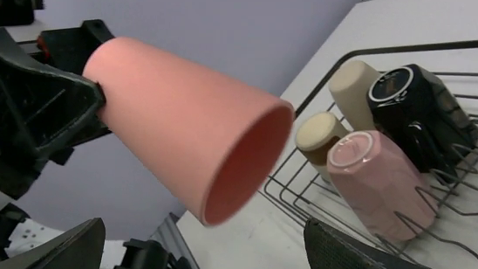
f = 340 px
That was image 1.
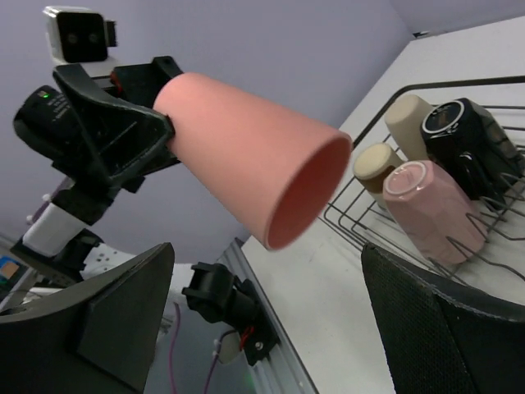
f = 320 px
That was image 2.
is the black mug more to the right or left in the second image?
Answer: Right
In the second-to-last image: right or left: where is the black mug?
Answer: Right
